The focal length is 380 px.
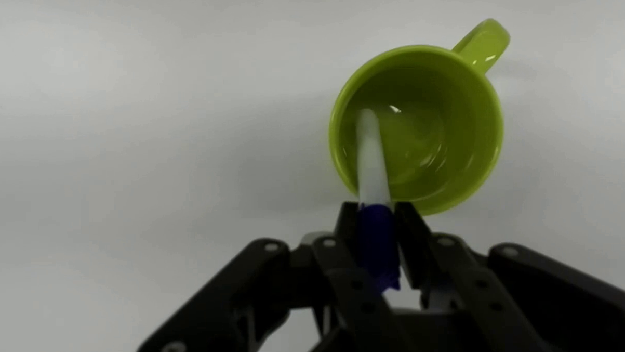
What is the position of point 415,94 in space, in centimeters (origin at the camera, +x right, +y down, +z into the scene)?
(6.6, -5.2, 24.6)

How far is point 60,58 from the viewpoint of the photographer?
0.964 ft

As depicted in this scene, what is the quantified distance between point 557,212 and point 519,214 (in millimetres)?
28

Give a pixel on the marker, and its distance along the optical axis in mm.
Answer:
(372,183), 174 mm

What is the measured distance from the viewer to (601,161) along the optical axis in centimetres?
28.0

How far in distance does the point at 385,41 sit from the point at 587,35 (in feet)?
0.456

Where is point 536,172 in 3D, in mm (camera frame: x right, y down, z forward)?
(165, -2, 284)

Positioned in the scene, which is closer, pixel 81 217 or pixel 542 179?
pixel 542 179

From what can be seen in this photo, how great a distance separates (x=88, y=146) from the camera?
30.1 centimetres

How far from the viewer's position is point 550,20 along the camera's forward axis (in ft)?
0.889

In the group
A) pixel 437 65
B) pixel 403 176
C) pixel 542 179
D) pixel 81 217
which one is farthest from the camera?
pixel 81 217

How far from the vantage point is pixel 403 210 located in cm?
15.5

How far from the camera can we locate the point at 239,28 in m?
0.284

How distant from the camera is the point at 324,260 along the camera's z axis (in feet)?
0.378

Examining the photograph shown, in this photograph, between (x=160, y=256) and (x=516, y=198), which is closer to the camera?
(x=516, y=198)

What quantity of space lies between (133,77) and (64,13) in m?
0.069

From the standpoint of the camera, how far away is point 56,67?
0.295 meters

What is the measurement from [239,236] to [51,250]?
16.0cm
